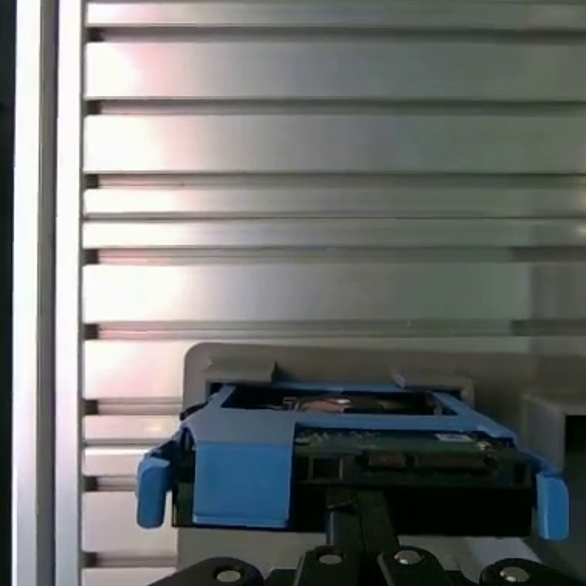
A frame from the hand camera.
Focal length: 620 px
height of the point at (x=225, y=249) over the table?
About 0.0 in.
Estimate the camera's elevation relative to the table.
About 12.8 in.
